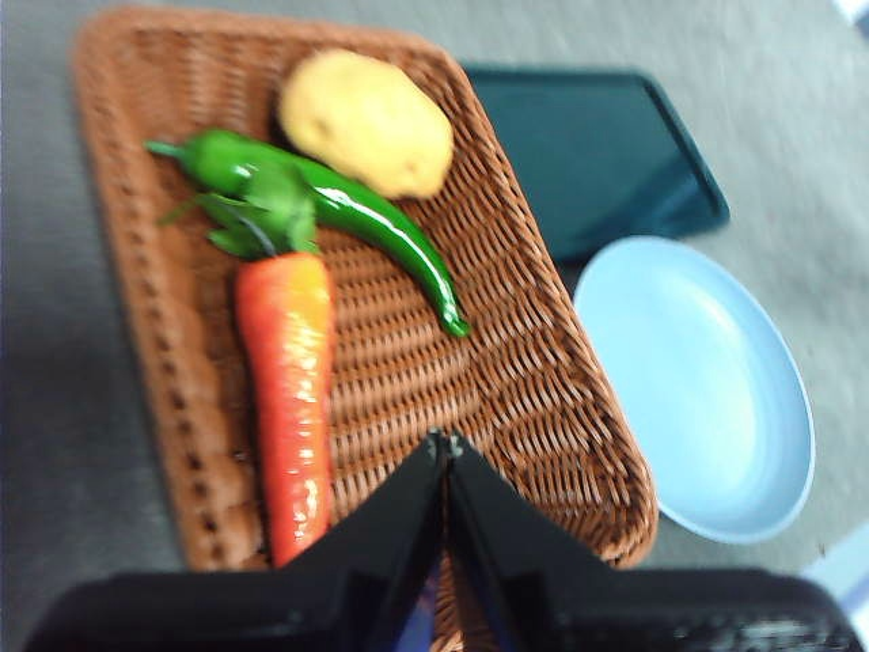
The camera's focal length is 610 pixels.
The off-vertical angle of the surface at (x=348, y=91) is 67°.
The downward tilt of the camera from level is 54°.
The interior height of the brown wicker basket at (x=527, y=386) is 5.2 centimeters.
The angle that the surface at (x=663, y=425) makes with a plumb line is 89°.
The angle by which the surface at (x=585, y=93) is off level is 1°.
